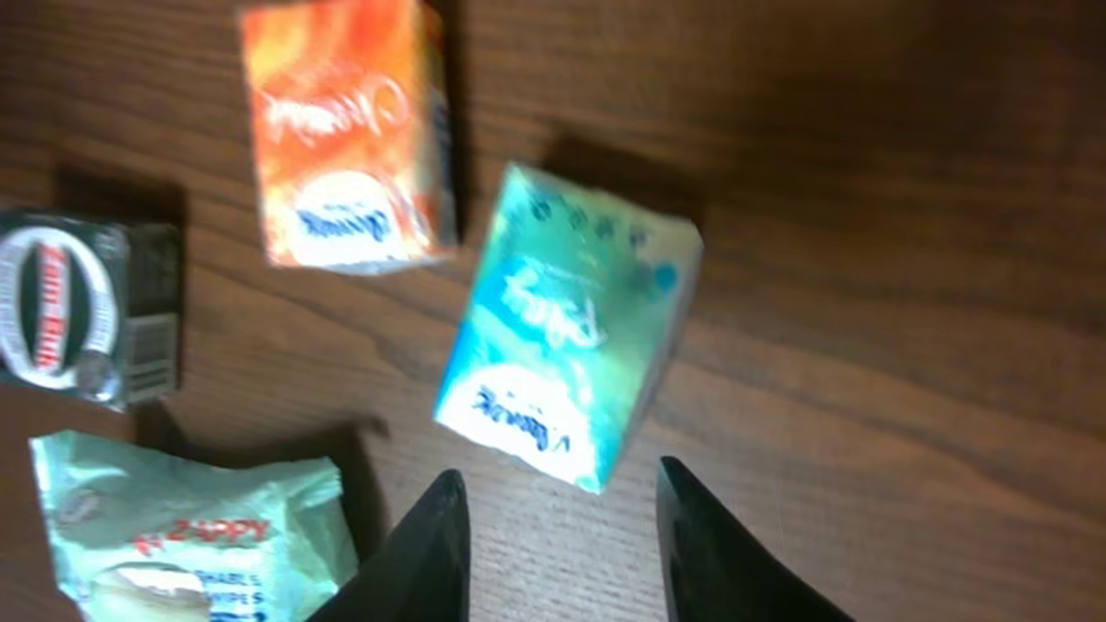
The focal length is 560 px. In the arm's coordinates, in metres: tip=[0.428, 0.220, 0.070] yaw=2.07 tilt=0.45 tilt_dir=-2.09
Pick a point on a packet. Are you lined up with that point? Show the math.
Packet: at (590, 266)
Where the gripper would land: (594, 438)
Error right in the image ≈ -0.001 m
Error up in the image ≈ 0.043 m
Image right, in the arm's axes = (cos(yaw), sin(yaw)) = (cos(2.07), sin(2.07)) = (-0.479, 0.878)
Image up, in the arm's axes = (-sin(yaw), cos(yaw)) = (-0.878, -0.479)
Move = error right * image right + error up * image up = -0.001 * (-0.479, 0.878) + 0.043 * (-0.878, -0.479) = (-0.037, -0.021) m
New position = tip + move = (0.428, 0.220) + (-0.037, -0.021) = (0.391, 0.199) m
Length of the move = sqrt((-0.037)^2 + (-0.021)^2) = 0.043 m
Lined up (within 0.02 m)? 0.043 >= 0.02, so no
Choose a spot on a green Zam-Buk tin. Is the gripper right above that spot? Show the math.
Green Zam-Buk tin: at (90, 270)
Where the gripper would land: (594, 438)
Error right in the image ≈ -0.169 m
Error up in the image ≈ 0.042 m
Image right, in the arm's axes = (cos(yaw), sin(yaw)) = (cos(2.07), sin(2.07)) = (-0.479, 0.878)
Image up, in the arm's axes = (-sin(yaw), cos(yaw)) = (-0.878, -0.479)
Move = error right * image right + error up * image up = -0.169 * (-0.479, 0.878) + 0.042 * (-0.878, -0.479) = (0.044, -0.169) m
New position = tip + move = (0.428, 0.220) + (0.044, -0.169) = (0.472, 0.051) m
Length of the move = sqrt(0.044^2 + (-0.169)^2) = 0.175 m
Lined up (within 0.02 m)? 0.175 >= 0.02, so no
